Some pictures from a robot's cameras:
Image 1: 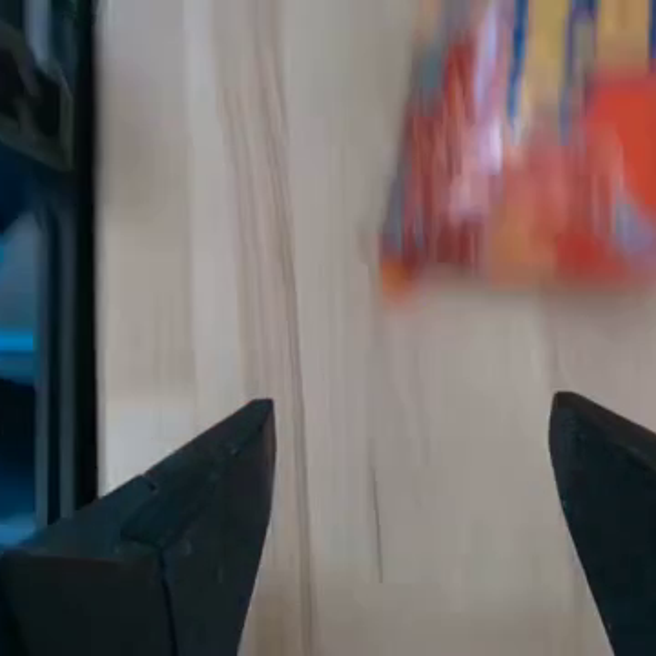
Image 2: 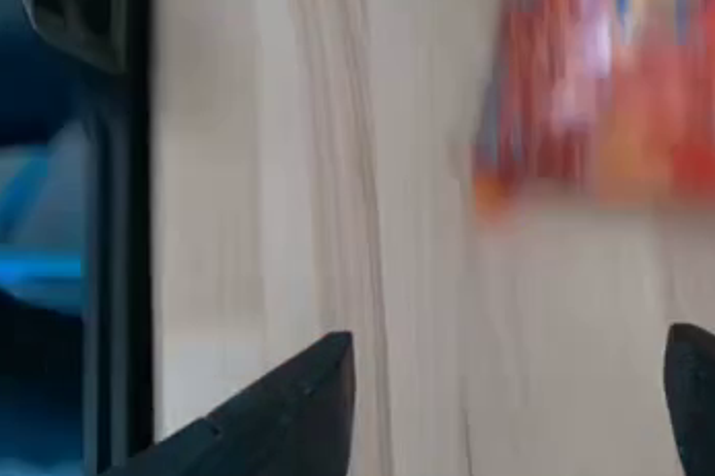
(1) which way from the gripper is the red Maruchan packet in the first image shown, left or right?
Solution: right
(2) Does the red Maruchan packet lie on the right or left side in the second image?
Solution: right
